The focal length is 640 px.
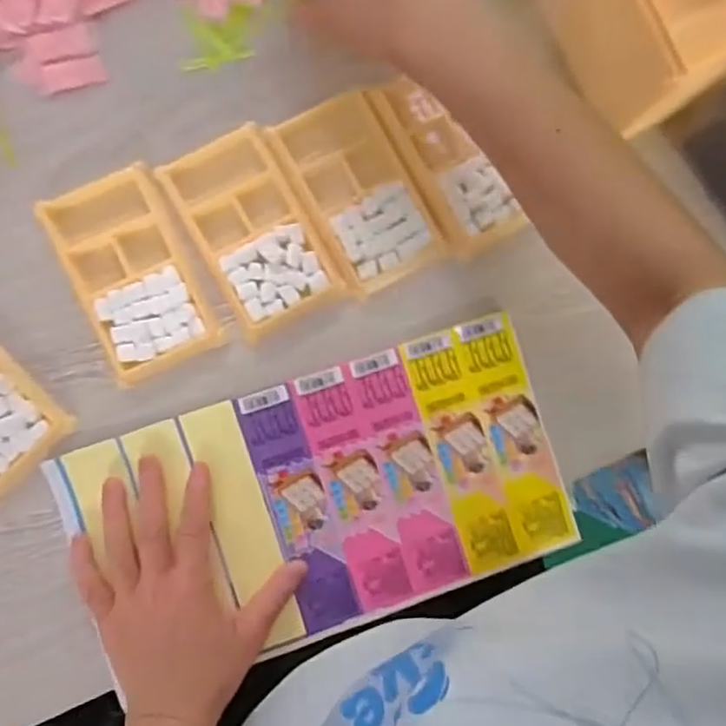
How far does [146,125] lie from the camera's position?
445 mm

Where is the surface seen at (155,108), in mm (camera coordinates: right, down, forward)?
(-145, -178, 447)

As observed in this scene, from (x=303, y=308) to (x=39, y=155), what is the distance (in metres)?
0.21

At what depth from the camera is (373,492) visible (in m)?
0.45

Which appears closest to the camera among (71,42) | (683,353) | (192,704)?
(683,353)

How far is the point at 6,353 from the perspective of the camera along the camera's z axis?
42.3cm

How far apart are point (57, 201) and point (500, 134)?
0.29 meters

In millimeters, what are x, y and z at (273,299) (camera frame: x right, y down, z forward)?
(-62, -44, 438)

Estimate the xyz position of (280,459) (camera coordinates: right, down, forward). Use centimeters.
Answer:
(-5.7, 6.7, 44.1)

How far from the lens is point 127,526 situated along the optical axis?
421 millimetres

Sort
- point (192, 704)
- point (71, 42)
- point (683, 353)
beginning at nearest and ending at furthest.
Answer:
point (683, 353) → point (192, 704) → point (71, 42)

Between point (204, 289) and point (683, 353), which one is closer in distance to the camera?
point (683, 353)

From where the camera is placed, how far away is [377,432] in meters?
0.45

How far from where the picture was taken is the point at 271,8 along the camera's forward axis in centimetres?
44.4

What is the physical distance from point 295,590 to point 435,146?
326 millimetres

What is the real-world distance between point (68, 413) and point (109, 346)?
0.05 metres

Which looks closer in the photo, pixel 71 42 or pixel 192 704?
pixel 192 704

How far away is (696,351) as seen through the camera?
0.31 m

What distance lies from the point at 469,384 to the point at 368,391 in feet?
0.24

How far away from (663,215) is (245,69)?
29.6 cm

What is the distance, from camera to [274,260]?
1.438 feet

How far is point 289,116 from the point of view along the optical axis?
45.3 centimetres

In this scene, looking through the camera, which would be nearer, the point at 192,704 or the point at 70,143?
the point at 192,704
